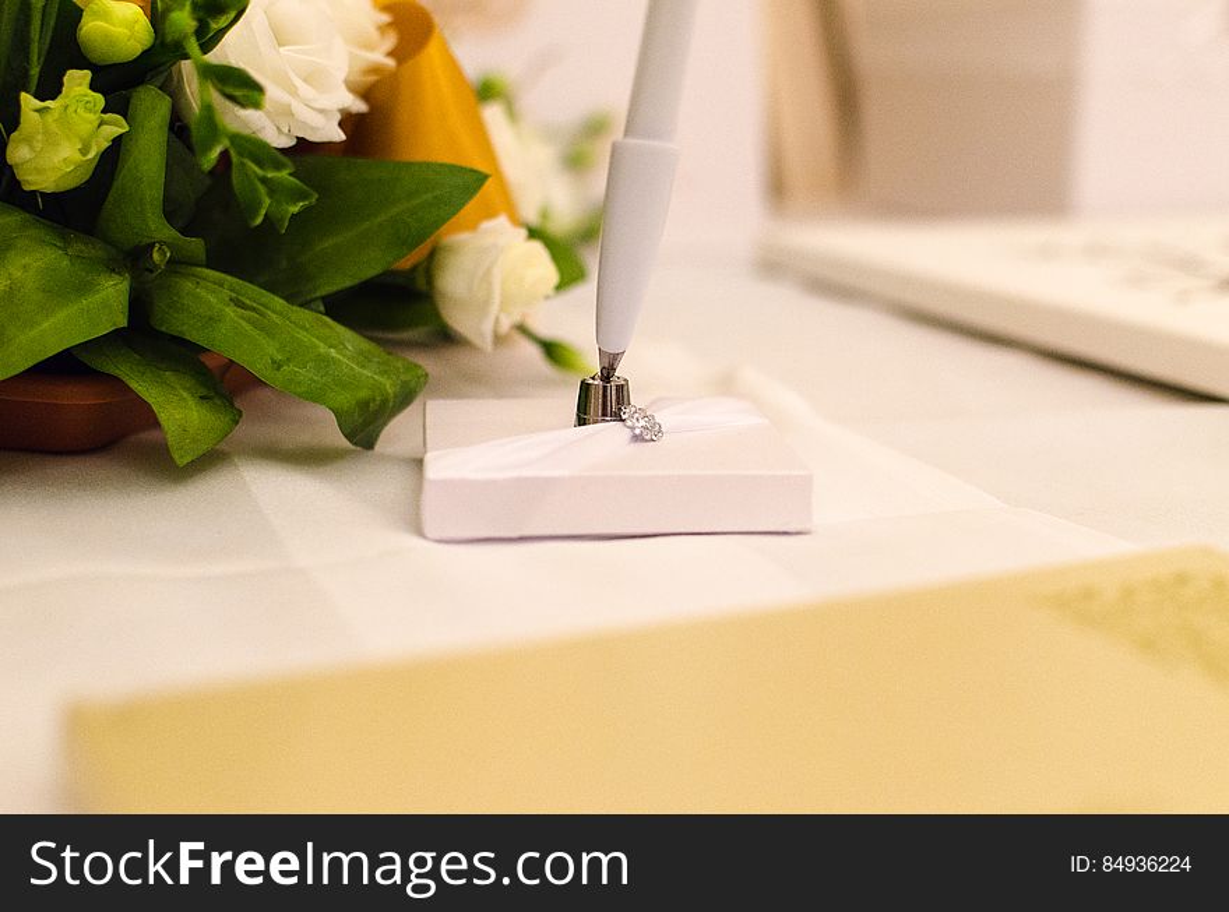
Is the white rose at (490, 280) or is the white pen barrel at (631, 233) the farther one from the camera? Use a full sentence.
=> In this photo, of the white rose at (490, 280) and the white pen barrel at (631, 233), the more distant one is the white rose.
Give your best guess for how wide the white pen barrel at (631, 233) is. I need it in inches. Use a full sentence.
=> The white pen barrel at (631, 233) is roughly 0.5 in across.
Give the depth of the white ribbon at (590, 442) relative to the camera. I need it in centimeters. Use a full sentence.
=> The white ribbon at (590, 442) is at a depth of 39.1 cm.
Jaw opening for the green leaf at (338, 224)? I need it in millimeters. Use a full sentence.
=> The green leaf at (338, 224) measures 30 mm across.
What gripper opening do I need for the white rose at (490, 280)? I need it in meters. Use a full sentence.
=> For the white rose at (490, 280), the width is 0.030 m.
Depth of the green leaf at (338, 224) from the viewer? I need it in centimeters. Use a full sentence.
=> In this image, the depth of the green leaf at (338, 224) is roughly 43.4 cm.
